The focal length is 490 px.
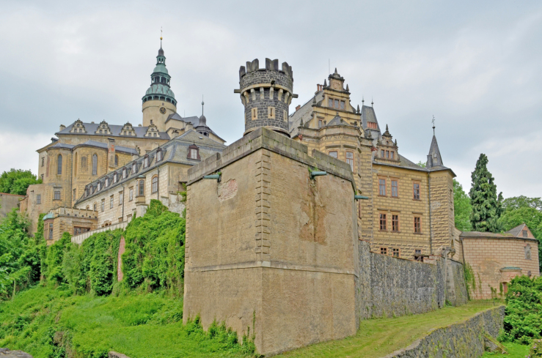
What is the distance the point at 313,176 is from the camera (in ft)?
57.5

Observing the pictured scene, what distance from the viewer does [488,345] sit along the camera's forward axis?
26.8 metres

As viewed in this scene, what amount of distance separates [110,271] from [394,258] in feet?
56.3

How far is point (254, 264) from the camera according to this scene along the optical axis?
1492 cm

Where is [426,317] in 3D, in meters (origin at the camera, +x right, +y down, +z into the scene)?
(8.20, 7.31, 25.82)

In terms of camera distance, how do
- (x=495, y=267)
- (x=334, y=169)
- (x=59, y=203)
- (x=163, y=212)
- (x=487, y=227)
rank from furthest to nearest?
(x=59, y=203) → (x=487, y=227) → (x=495, y=267) → (x=163, y=212) → (x=334, y=169)

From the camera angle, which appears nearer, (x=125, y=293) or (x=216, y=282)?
(x=216, y=282)

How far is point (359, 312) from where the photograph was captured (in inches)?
823

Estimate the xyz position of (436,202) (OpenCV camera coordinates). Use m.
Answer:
(13.09, 1.85, 38.65)

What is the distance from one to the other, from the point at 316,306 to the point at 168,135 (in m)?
64.1

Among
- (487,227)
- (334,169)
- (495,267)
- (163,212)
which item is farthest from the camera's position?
(487,227)

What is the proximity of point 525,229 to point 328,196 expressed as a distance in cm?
2665

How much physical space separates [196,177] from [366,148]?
1944 centimetres

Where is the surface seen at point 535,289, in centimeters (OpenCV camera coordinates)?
(1745, 730, 3230)

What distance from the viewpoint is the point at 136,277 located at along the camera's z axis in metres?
26.6

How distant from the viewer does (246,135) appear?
54.5 feet

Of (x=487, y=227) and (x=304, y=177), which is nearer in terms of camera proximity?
(x=304, y=177)

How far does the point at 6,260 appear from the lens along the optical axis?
22.4m

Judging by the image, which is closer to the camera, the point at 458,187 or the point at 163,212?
the point at 163,212

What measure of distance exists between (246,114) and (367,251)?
8907 mm

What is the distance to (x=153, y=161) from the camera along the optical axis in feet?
145

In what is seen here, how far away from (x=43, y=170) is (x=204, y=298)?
53.9 meters

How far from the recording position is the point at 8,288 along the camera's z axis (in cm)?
3951
